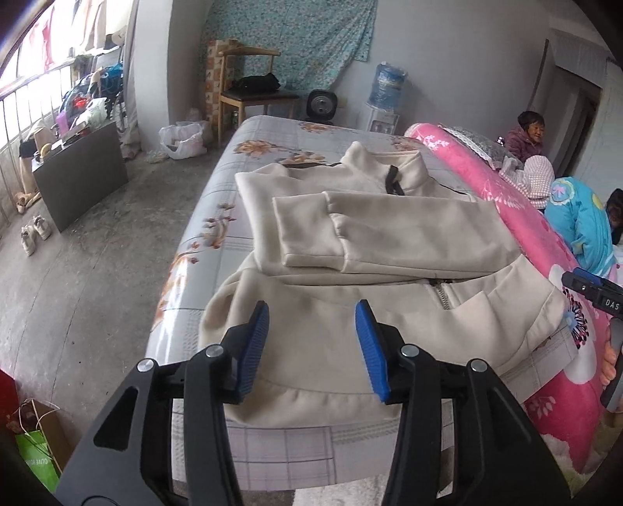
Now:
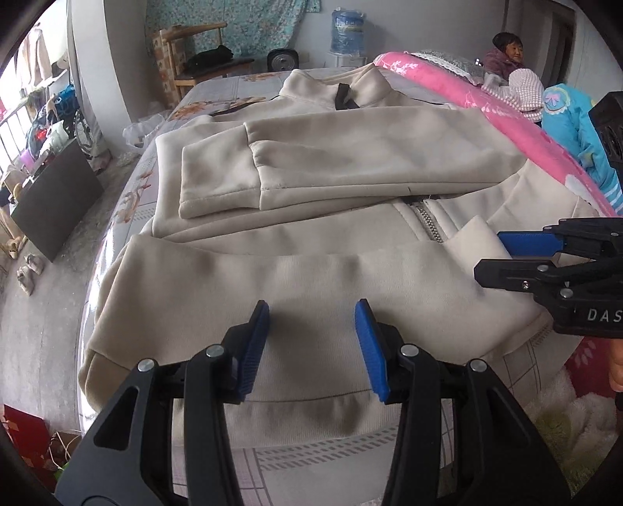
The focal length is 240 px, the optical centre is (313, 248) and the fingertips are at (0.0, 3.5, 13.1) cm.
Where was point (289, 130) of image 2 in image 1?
[356, 207]
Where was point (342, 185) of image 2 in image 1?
[396, 266]
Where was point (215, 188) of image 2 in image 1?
[310, 247]
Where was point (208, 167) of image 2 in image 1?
[300, 226]
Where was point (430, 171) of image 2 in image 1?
[451, 261]
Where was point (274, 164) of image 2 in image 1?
[351, 239]
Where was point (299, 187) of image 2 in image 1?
[370, 262]
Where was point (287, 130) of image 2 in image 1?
[355, 206]
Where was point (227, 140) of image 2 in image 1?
[312, 205]
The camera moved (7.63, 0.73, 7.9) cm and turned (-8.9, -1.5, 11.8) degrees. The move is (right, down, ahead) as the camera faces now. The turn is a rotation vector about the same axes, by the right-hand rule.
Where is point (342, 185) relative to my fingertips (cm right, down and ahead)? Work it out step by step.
Match in image 1: (396, 266)
Lens distortion: too large to triangulate
Depth by eye ≈ 17.4 cm
Right of the camera ≈ 2.2 cm
Down from the camera ≈ -4.7 cm
From the fingertips = (right, down, depth) - fingertips = (2.2, -4.7, 17.4) - (0.0, 3.5, 13.1) = (2.2, -8.2, 4.3) cm
Between the fingers? no
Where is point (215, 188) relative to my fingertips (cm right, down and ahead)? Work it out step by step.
Match in image 1: (310, 247)
Lens distortion: too large to triangulate
Depth by eye ≈ 17.2 cm
Right of the camera ≈ -7.6 cm
Down from the camera ≈ -4.7 cm
From the fingertips = (right, down, depth) - fingertips = (-7.6, -4.7, 17.2) - (0.0, 3.5, 13.1) = (-7.6, -8.2, 4.1) cm
Between the fingers? no
